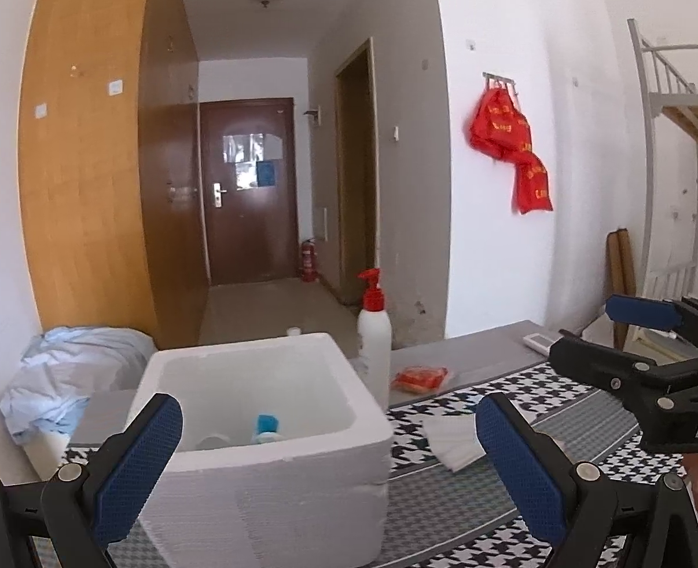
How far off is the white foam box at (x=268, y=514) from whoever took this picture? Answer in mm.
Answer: It's 191 mm away.
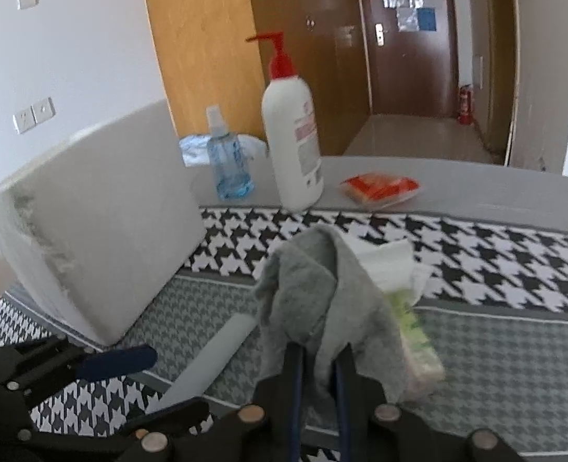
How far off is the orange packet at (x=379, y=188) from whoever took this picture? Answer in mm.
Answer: It's 326 mm away.
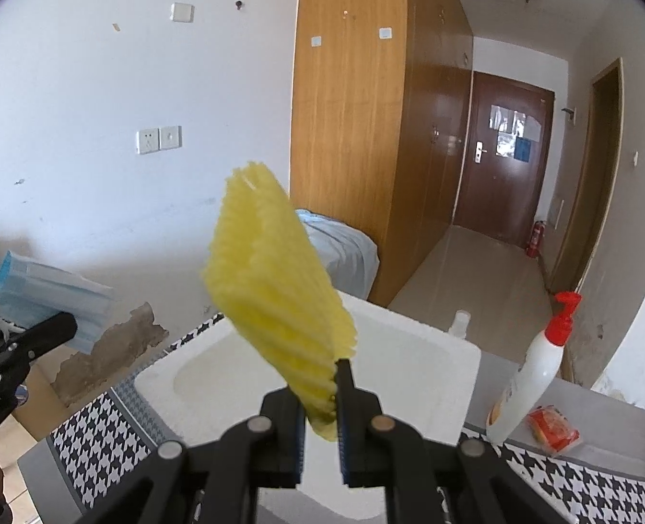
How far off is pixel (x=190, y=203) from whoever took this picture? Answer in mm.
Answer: It's 1086 mm away.
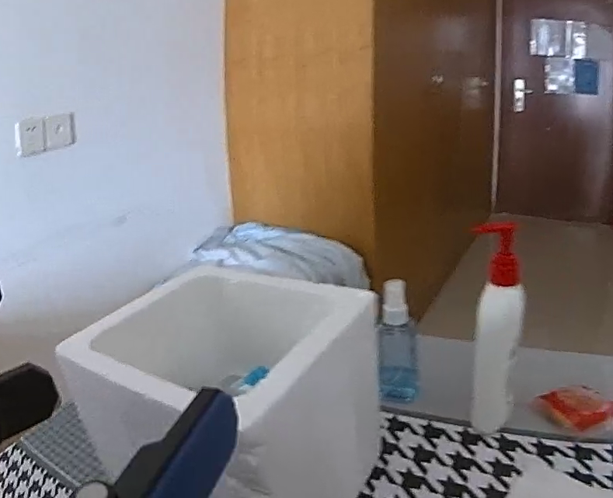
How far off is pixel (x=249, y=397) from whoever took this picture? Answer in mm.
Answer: It's 241 mm away.
